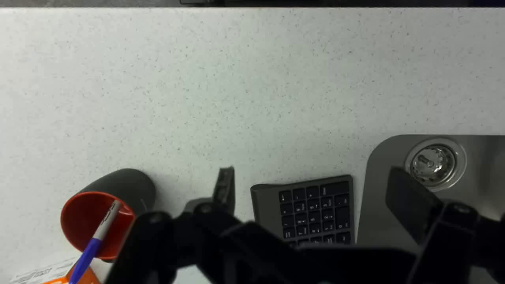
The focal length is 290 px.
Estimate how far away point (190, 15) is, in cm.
33.8
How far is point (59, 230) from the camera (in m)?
0.43
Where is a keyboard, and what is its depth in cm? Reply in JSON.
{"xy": [304, 210], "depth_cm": 39.4}
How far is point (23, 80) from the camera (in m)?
0.37
